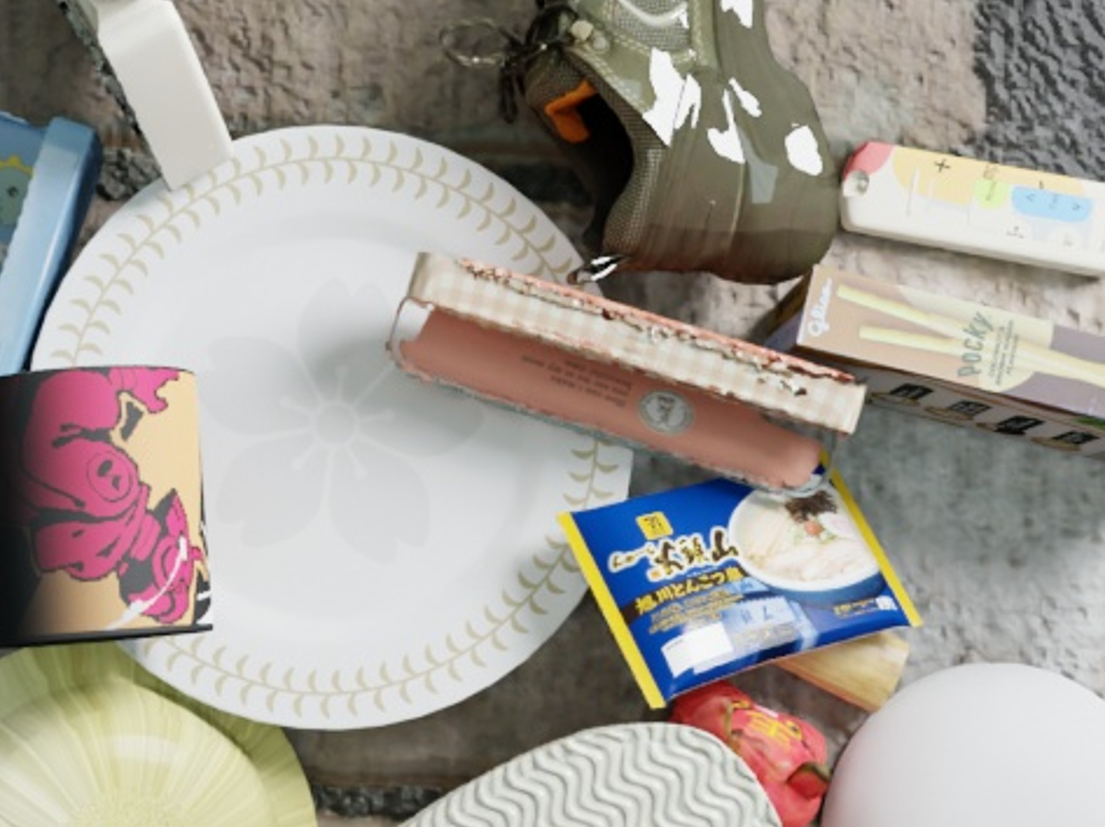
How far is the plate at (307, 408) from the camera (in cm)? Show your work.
Edge pixels: (334, 126), (334, 731)
Physical size ≈ 24.4 cm
Size in the image = 731 - 126 = 605 px
Focal length ≈ 2140 px
Depth = focal length * physical size / size in the image = 2140 * 24.4 / 605 = 86.3 cm
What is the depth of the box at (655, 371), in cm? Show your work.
Edge pixels: (406, 289), (853, 432)
Physical size ≈ 18.3 cm
Size in the image = sqrt((853 - 406)^2 + (432 - 289)^2) = 469 px
Depth = focal length * physical size / size in the image = 2140 * 18.3 / 469 = 83.5 cm
